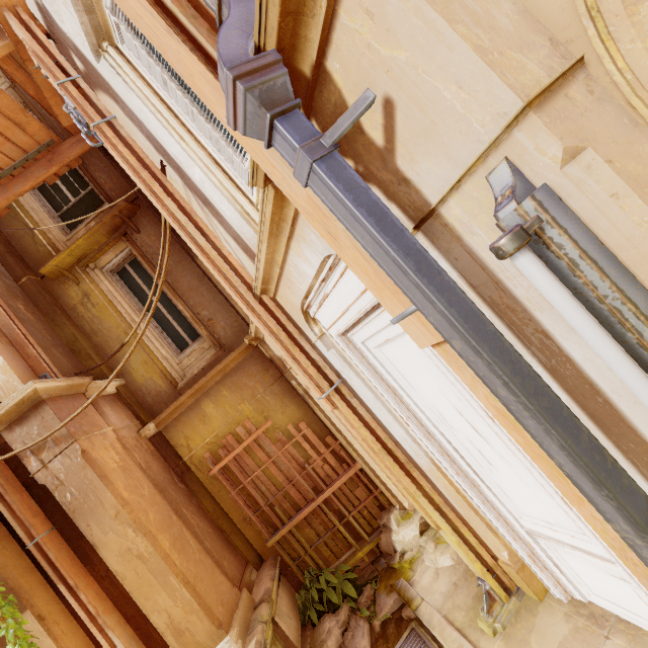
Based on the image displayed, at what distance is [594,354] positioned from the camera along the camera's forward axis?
46.3 inches

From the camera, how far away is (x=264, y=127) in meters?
1.22

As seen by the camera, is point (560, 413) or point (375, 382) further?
point (375, 382)

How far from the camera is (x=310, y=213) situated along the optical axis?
1.64 meters

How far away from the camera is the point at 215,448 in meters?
6.11

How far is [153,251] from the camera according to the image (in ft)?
21.6

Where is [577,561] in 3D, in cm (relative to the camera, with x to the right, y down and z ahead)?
(224, 210, 286)

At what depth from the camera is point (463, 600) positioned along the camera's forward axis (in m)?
4.03

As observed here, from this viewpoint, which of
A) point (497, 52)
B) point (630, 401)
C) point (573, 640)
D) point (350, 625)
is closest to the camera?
point (497, 52)

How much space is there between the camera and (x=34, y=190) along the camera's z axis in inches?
281

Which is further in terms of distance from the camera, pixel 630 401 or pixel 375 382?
pixel 375 382

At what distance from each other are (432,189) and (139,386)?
6852mm

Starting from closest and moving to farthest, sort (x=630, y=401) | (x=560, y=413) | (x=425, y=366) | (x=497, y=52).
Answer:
1. (x=497, y=52)
2. (x=560, y=413)
3. (x=630, y=401)
4. (x=425, y=366)

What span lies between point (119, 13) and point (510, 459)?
5.74 m

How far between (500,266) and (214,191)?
364 centimetres

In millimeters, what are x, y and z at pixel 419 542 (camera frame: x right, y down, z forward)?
(1542, 3517, 5223)

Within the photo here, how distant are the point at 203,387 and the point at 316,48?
5825 millimetres

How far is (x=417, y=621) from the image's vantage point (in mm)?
4406

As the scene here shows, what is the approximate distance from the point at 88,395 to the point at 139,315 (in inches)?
76.9

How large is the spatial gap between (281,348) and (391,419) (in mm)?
1474

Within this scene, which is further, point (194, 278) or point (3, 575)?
point (194, 278)

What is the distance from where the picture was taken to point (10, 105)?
17.1 ft

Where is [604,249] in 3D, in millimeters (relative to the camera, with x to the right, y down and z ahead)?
(813, -215, 937)
